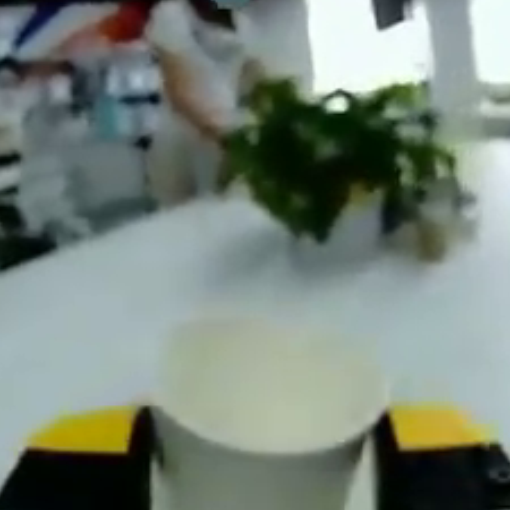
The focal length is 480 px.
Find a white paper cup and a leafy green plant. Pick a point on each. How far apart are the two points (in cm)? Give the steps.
White paper cup: at (268, 409), depth ≈ 9.4 cm
Leafy green plant: at (313, 155), depth ≈ 67.1 cm
Difference across the image ≈ 13.9 cm
Depth difference = 67.1 − 9.4 = 57.7 cm
Straight-line distance = √(difference across the image² + depth difference²) = √(13.9² + 57.7²) = 59.4 cm
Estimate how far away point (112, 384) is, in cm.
51.1
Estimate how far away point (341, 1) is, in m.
5.617
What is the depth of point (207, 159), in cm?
150.1
